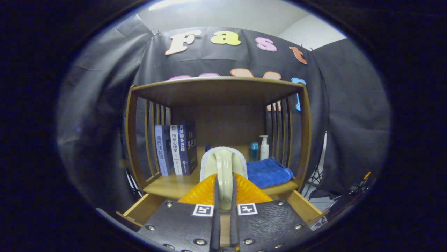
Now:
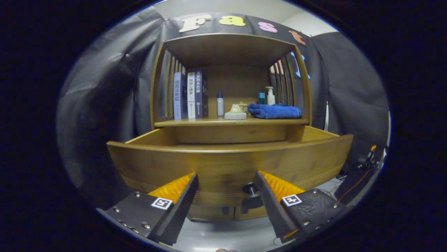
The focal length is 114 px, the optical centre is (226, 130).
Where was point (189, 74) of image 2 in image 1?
[171, 127]
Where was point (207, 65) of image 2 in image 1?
[195, 105]
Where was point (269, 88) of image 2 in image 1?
[264, 137]
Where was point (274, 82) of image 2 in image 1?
[270, 126]
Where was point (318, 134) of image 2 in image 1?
[303, 206]
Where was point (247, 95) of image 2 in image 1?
[239, 141]
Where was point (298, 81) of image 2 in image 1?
[298, 115]
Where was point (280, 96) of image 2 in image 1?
[276, 146]
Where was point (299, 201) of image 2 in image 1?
on the gripper
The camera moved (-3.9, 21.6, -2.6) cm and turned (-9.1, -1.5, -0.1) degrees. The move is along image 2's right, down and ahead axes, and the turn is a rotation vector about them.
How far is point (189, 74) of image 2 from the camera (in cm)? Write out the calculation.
Match in image 1: (171, 127)
Lens distortion: too large to triangulate
Depth by eye ≈ 45.8 cm
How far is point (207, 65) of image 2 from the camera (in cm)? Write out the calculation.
Match in image 1: (195, 105)
Lens distortion: too large to triangulate
Depth by eye ≈ 59.2 cm
